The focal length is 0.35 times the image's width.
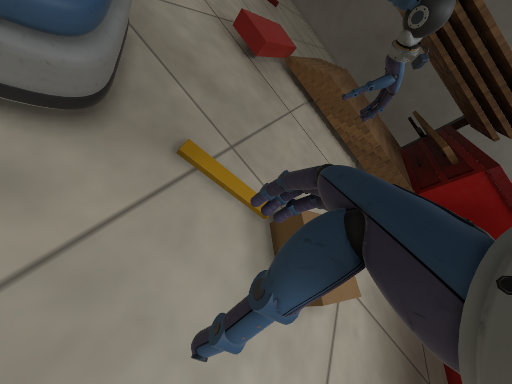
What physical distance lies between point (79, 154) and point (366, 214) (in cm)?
45.3

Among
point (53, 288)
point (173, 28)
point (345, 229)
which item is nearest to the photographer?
point (345, 229)

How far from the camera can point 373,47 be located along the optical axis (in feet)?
10.078

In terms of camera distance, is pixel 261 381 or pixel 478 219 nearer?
pixel 261 381

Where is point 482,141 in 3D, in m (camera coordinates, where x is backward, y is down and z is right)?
(-3.052, -0.794, 3.559)

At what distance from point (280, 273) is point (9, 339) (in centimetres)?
34.7

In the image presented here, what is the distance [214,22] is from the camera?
3.094ft

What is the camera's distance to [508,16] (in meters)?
2.401

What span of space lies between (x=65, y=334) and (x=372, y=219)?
1.244 feet

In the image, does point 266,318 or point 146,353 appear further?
point 146,353

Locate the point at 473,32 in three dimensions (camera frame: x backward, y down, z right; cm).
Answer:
(-116.7, -95.8, 130.7)

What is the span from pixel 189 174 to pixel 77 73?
251mm

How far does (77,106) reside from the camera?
33.7cm

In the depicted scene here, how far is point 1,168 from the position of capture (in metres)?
0.276

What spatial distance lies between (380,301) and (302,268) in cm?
97.3

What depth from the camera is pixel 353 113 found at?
1261 millimetres

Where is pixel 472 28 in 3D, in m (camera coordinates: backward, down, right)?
(-1.161, -0.978, 1.295)

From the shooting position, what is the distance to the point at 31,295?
0.245 meters

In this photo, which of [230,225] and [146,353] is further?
[230,225]

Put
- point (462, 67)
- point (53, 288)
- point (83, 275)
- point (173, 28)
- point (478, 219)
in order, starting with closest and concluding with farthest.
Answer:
point (53, 288) < point (83, 275) < point (173, 28) < point (478, 219) < point (462, 67)

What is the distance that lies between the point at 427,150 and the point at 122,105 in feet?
7.036

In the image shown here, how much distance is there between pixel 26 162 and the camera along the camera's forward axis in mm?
296

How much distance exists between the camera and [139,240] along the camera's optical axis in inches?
13.65
